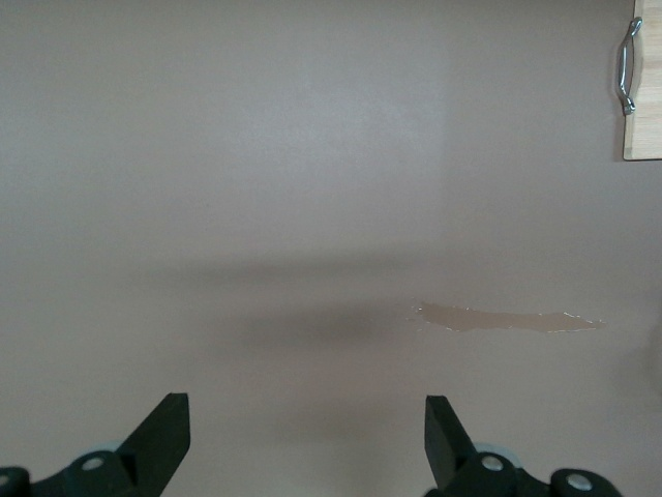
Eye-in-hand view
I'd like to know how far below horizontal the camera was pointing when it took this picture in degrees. 80
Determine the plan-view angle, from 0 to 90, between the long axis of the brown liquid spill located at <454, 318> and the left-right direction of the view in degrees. 5
